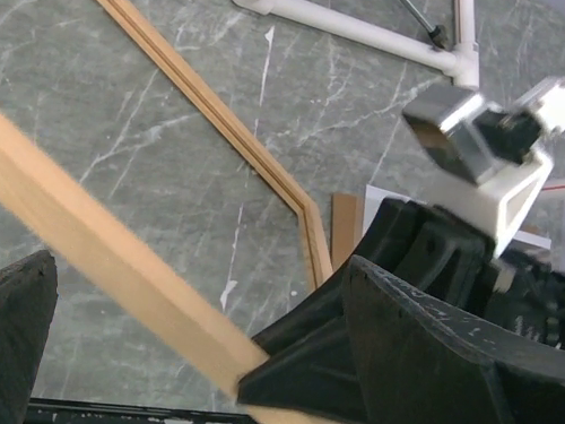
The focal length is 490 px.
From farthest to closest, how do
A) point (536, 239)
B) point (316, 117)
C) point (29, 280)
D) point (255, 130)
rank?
point (536, 239)
point (316, 117)
point (255, 130)
point (29, 280)

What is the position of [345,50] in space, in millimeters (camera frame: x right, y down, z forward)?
(77, -205, 628)

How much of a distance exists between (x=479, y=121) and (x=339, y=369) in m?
0.127

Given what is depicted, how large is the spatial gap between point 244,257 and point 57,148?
221 mm

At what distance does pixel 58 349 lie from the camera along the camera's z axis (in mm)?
413

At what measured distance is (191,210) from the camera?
0.495 metres

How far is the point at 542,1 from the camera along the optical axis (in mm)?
891

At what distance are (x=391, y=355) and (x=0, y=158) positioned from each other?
171 mm

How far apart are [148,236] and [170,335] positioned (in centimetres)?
25.7

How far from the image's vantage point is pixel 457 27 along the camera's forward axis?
730 millimetres

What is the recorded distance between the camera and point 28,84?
41.2 centimetres

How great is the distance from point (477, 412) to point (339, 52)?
59.3 centimetres

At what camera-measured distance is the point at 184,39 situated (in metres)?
0.503

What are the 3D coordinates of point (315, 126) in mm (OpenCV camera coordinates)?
(38, -103, 592)

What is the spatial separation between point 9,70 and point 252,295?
0.325 meters

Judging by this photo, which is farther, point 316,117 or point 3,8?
point 316,117

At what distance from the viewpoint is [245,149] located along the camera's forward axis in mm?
534

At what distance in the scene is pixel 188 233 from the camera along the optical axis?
491 millimetres

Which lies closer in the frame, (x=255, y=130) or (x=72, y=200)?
(x=72, y=200)

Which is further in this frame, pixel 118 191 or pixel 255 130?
pixel 255 130

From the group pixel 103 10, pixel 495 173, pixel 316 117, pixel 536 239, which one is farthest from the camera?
pixel 536 239

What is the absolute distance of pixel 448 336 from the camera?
0.291 ft

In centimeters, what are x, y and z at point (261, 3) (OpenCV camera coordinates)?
(-2.4, -22.7, 52.8)
